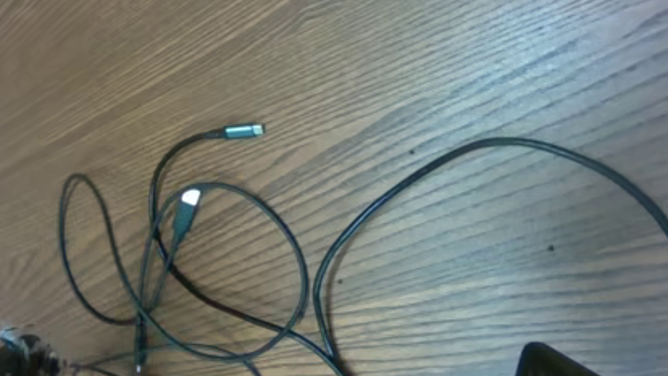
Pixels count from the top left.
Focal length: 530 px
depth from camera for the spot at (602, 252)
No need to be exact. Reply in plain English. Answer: It's 0.31 m away.
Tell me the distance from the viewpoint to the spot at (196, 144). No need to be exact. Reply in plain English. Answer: About 0.42 m.
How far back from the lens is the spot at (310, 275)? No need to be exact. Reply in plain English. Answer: Close to 0.39 m.
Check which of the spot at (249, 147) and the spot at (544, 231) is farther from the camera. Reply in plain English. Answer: I'd go with the spot at (249, 147).
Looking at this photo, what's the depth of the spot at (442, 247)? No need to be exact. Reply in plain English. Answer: Roughly 0.35 m from the viewpoint.
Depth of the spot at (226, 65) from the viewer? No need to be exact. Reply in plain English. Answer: Approximately 0.40 m.
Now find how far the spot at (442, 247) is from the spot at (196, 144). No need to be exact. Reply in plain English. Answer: Roughly 0.21 m.
